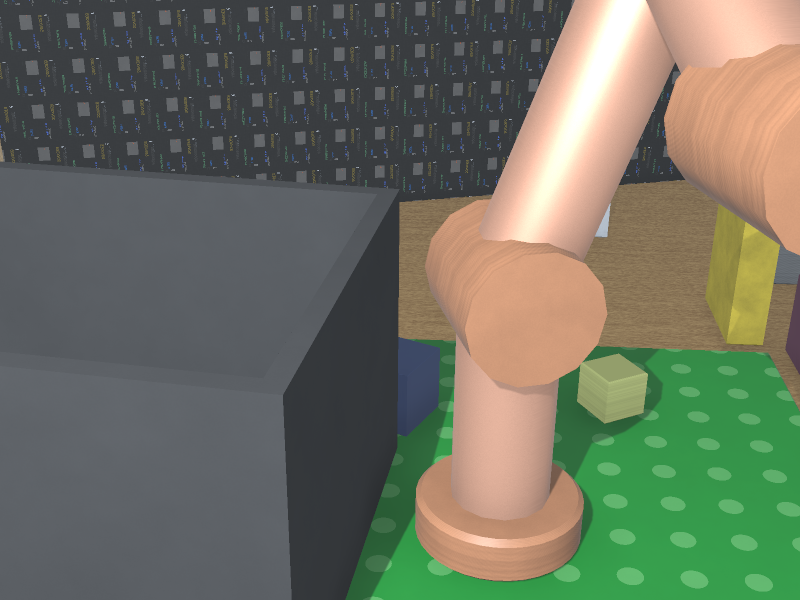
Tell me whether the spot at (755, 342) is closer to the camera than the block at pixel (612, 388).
No

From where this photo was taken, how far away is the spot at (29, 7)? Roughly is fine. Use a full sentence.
The distance between the lens and the spot at (29, 7) is 138 in.

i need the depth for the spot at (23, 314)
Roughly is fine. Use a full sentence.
From the viewpoint of this photo, the spot at (23, 314) is 33 in away.

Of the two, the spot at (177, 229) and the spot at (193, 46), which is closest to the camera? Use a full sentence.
Of the spot at (177, 229) and the spot at (193, 46), the camera is closer to the spot at (177, 229).

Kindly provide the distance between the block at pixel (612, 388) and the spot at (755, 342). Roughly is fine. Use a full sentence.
The real-world distance between the block at pixel (612, 388) and the spot at (755, 342) is approximately 92 in.

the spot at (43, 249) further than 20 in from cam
Yes

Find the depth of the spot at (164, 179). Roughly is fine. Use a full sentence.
The distance from the camera to the spot at (164, 179) is 31 in.

